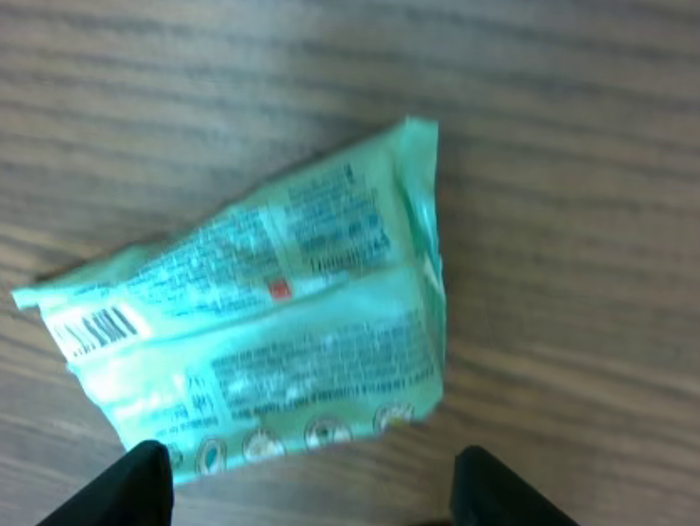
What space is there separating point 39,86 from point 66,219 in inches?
1.49

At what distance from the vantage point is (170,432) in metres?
0.153

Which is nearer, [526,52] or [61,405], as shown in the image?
[526,52]

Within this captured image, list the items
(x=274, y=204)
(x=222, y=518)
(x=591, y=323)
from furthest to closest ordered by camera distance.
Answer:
(x=222, y=518)
(x=591, y=323)
(x=274, y=204)

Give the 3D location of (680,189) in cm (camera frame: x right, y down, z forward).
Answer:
(9.2, -2.1, 15.8)

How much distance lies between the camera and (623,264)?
6.48 inches

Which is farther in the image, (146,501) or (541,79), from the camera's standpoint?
(541,79)

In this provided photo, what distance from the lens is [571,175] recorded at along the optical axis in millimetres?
156

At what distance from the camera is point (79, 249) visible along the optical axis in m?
0.161

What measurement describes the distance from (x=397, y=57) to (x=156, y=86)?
0.065 m

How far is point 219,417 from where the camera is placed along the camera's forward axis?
152 millimetres

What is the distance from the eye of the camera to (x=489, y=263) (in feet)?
0.538

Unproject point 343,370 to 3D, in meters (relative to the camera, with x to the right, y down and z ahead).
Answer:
(-0.002, 0.029, 0.148)

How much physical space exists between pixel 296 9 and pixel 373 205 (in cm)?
5.5

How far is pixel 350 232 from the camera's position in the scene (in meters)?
0.138

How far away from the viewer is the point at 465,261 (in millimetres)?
164

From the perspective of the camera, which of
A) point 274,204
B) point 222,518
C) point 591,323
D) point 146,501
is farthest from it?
point 222,518

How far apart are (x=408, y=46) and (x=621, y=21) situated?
0.178 feet

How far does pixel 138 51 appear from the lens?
0.143 meters

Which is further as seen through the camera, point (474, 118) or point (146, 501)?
point (474, 118)

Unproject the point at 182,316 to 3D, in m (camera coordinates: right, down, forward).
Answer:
(-0.045, 0.015, 0.144)

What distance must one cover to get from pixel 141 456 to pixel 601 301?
0.140 metres

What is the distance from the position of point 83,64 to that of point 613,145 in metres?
0.146
